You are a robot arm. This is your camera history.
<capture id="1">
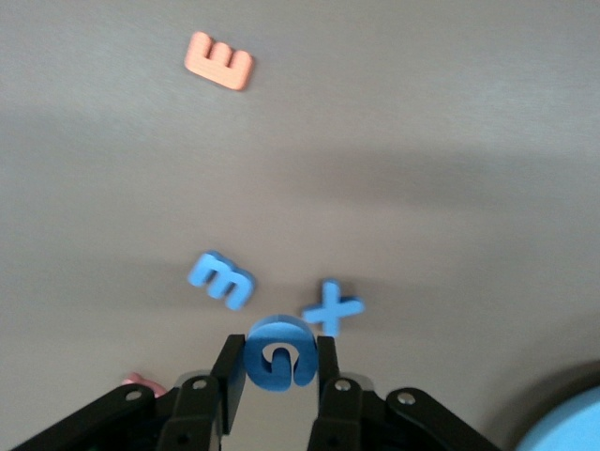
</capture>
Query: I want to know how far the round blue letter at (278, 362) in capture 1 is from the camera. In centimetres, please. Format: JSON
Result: {"answer_cm": 15.0}
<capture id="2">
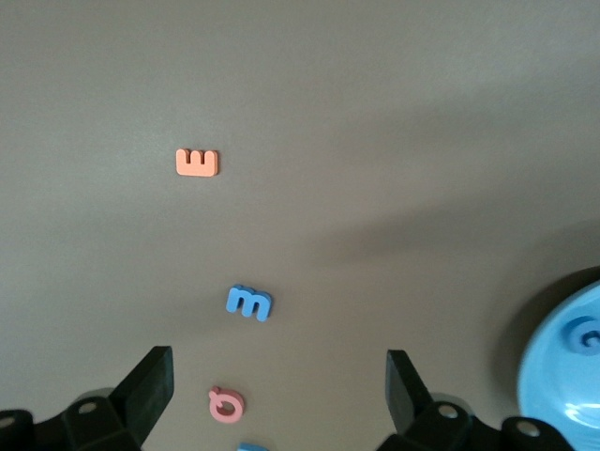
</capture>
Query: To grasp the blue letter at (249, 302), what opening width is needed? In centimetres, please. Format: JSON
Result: {"answer_cm": 2.6}
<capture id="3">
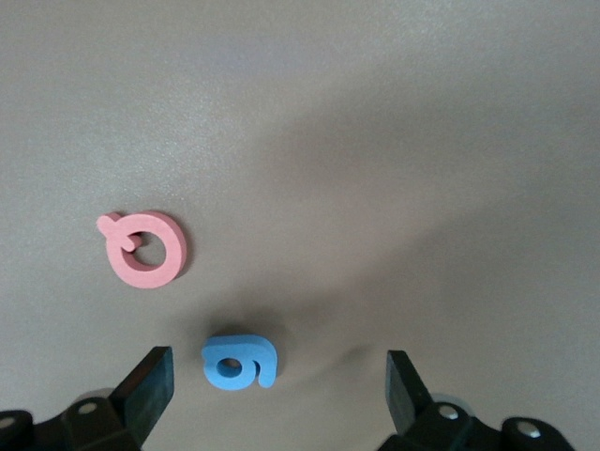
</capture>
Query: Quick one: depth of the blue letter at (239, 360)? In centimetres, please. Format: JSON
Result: {"answer_cm": 16.2}
